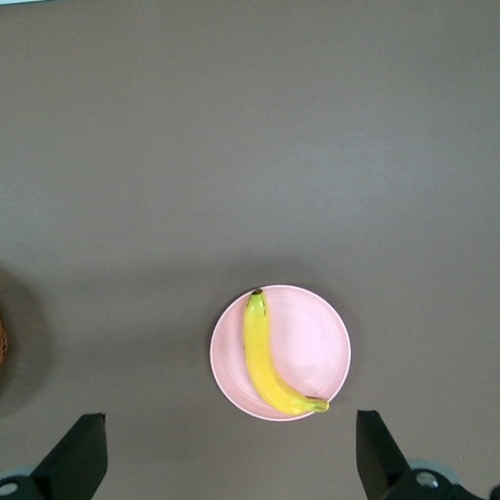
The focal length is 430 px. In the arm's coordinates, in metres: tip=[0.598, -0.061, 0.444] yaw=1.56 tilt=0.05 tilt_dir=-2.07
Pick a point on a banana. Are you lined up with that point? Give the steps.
Banana: at (272, 388)
Spot straight below the gripper: (261, 277)
Offset right in the picture ≈ 0.015 m
Offset up in the picture ≈ -0.150 m
Picture right, in the arm's axes = (cos(yaw), sin(yaw)) = (cos(1.56), sin(1.56)) = (0.011, 1.000)
Picture up, in the arm's axes = (-sin(yaw), cos(yaw)) = (-1.000, 0.011)
Move = offset right × picture right + offset up × picture up = 0.015 × (0.011, 1.000) + (-0.150) × (-1.000, 0.011) = (0.150, 0.013) m
Target = tip + move = (0.598, -0.061) + (0.150, 0.013) = (0.748, -0.048) m
Distance to move = √(0.150² + 0.013²) = 0.151 m
Lined up (within 0.02 m)? 0.151 ≥ 0.02, so no
